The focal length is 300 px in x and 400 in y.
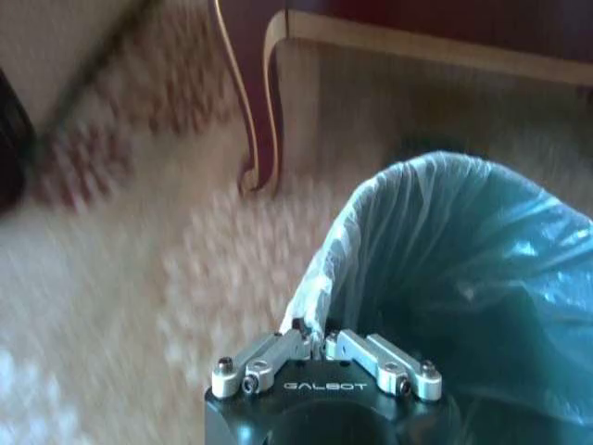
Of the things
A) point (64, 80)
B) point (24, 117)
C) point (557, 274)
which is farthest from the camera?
point (64, 80)

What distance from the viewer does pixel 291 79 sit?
0.975 metres

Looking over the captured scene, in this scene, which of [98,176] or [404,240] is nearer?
[404,240]

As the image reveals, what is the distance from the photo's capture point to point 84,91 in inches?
32.10

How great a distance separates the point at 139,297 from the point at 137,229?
0.128 m

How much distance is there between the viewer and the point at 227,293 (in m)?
0.594

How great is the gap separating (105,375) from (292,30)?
0.520 metres

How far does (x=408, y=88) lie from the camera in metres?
0.994

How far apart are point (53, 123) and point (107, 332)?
0.449 m

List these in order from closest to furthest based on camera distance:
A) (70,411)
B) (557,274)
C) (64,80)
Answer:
(557,274)
(70,411)
(64,80)

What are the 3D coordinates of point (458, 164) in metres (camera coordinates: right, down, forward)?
(0.122, -0.035, 0.230)

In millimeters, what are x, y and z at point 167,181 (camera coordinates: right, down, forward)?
(-318, -79, 720)

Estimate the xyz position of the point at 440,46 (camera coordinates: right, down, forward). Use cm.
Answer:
(21.9, -20.8, 46.6)

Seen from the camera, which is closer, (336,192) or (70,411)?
(70,411)

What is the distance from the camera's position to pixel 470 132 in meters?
0.931

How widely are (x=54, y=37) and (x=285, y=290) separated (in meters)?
0.672

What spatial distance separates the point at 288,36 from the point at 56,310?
0.543 m

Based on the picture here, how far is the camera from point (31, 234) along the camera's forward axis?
60.6 centimetres

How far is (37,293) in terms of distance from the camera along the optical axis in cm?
54.8

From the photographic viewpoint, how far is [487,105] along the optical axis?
39.42 inches

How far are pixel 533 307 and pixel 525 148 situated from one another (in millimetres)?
883

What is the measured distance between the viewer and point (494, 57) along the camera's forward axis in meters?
0.472
